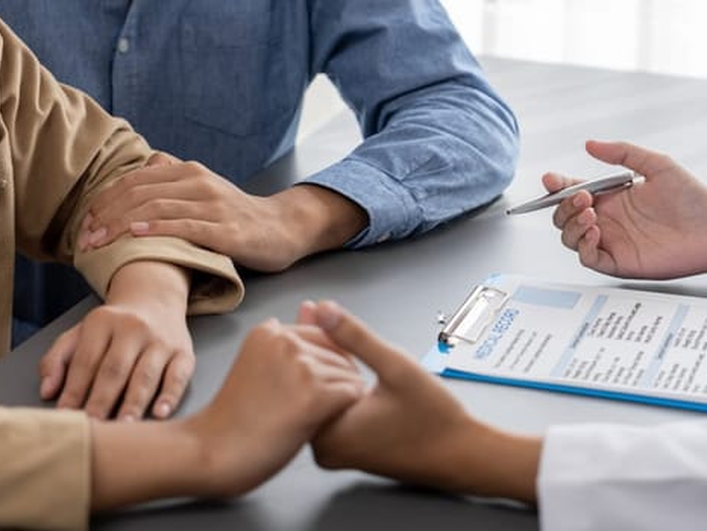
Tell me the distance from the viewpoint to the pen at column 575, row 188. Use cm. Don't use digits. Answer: One hundred seventy-eight centimetres
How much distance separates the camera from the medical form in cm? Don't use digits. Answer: One hundred fifty-eight centimetres
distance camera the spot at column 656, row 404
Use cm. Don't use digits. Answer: One hundred fifty-one centimetres
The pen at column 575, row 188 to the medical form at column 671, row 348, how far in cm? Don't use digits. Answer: Twenty-three centimetres
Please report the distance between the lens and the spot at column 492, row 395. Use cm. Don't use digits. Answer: One hundred fifty-three centimetres
